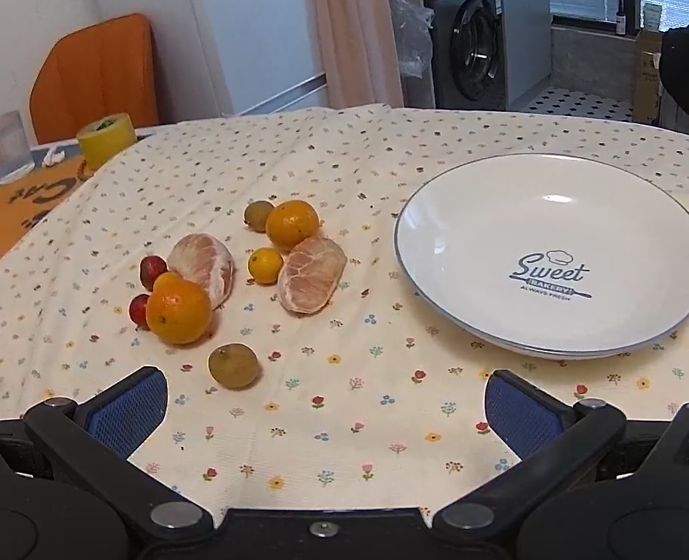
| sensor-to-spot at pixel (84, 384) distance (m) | 0.30 |
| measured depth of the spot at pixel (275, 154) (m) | 0.53 |
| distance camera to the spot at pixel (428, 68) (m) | 1.61 |
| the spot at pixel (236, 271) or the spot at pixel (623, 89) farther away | spot at pixel (623, 89) |
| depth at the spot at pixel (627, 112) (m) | 2.16 |
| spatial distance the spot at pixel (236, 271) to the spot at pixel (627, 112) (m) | 2.51 |
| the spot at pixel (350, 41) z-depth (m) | 1.24 |
